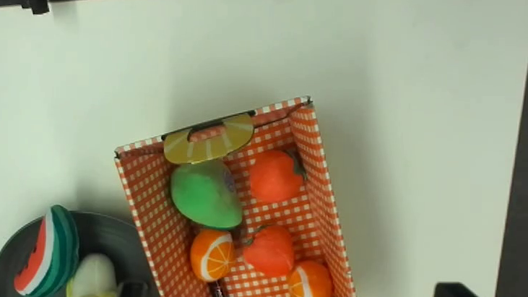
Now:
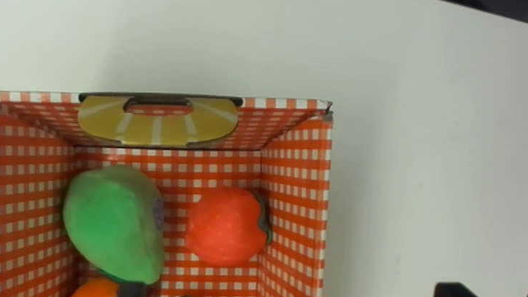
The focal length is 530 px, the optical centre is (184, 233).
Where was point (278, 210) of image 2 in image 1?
[304, 159]
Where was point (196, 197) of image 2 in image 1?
[252, 161]
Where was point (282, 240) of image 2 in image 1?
[310, 179]
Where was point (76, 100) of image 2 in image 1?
[161, 140]
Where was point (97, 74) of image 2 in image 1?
[165, 102]
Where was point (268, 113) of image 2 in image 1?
[273, 112]
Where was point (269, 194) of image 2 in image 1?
[298, 148]
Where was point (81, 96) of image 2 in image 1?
[163, 137]
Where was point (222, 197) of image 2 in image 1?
[265, 161]
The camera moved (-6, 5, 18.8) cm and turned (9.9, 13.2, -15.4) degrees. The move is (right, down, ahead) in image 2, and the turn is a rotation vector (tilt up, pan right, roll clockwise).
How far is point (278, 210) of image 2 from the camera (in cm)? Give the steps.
Match in image 1: (304, 159)
Lens distortion: small
Corrected for the turn = (304, 159) rotated by (-9.9, -13.2, 15.4) degrees = (183, 268)
Parallax in x = 183 - 278 = -95 px
Pixels from centre = 183 - 184 = -1 px
Depth = (focal length * move right - pixels from centre * move ahead) / parallax = (530 * (-6) - (-1) * 18.8) / (-95) = (-3180 - (-18.8)) / (-95) = -3161.2 / (-95) = 33.3 cm
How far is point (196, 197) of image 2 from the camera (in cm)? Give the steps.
Match in image 1: (252, 161)
Lens distortion: small
Corrected for the turn = (252, 161) rotated by (-9.9, -13.2, 15.4) degrees = (135, 257)
Parallax in x = 135 - 196 = -61 px
Pixels from centre = 135 - 184 = -49 px
Depth = (focal length * move right - pixels from centre * move ahead) / parallax = (530 * (-6) - (-49) * 18.8) / (-61) = (-3180 - (-921.2)) / (-61) = -2258.8 / (-61) = 37.0 cm
